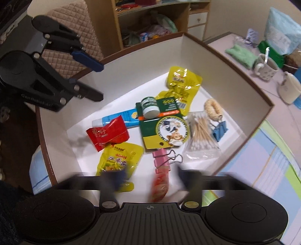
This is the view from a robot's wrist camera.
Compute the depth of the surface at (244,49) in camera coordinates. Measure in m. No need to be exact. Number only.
0.40
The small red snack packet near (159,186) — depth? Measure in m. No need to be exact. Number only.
0.22
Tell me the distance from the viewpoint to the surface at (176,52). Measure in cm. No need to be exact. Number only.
30
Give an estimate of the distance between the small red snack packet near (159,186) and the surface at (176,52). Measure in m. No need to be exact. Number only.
0.30
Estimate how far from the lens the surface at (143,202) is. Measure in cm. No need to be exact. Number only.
23
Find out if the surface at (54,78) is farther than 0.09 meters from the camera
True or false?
true
